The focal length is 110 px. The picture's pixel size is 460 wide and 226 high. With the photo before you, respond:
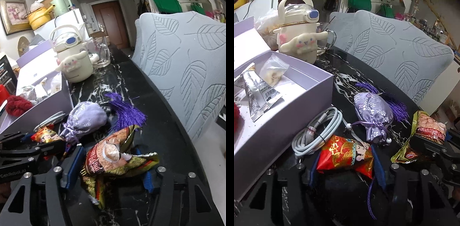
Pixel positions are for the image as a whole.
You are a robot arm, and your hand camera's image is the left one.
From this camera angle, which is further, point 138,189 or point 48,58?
point 48,58

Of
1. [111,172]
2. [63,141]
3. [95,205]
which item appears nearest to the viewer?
[111,172]

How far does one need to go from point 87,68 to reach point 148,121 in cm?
23.9

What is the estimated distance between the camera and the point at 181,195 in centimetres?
5.1

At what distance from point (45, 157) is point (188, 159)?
0.197 meters

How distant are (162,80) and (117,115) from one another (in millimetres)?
244

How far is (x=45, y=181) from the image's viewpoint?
58mm

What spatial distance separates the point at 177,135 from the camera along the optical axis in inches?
5.32

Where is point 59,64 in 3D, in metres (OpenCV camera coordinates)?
(-0.147, -0.137, 0.256)

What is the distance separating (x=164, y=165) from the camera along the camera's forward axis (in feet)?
0.368

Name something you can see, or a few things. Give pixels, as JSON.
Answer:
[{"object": "glass mug", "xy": [99, 52]}]

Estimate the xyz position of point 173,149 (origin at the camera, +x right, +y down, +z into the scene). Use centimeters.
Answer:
(8.1, 4.7, 12.3)

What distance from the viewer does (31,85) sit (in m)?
0.305

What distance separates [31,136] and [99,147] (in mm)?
149

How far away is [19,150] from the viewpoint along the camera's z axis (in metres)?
0.092

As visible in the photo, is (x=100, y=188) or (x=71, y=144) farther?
(x=71, y=144)

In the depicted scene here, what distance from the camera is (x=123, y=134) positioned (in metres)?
0.104

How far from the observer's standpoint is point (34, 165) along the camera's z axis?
83mm
